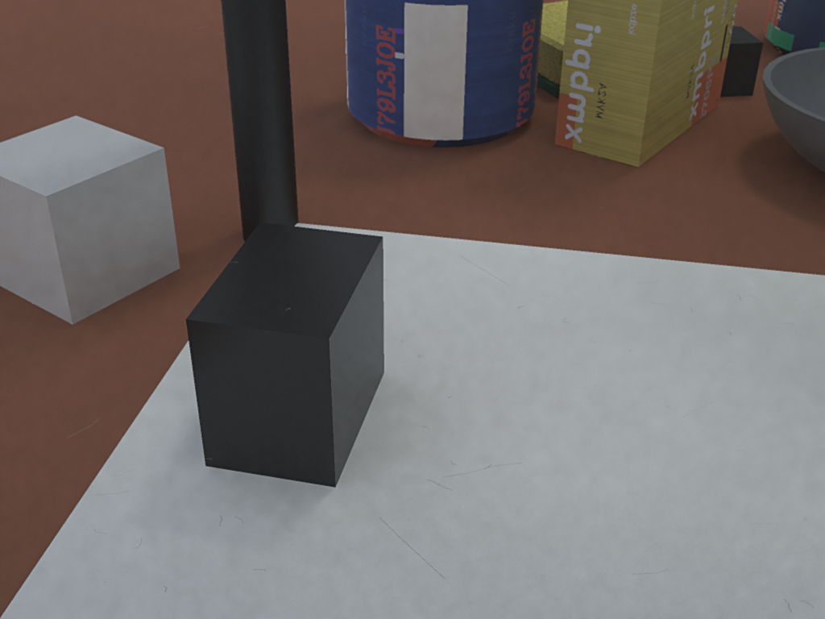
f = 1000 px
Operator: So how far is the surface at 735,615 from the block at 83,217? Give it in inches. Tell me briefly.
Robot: Around 8.5 inches.
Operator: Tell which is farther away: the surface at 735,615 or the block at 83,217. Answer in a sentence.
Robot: It's the block at 83,217.
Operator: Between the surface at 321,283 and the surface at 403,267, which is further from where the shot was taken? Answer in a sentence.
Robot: I'd go with the surface at 403,267.
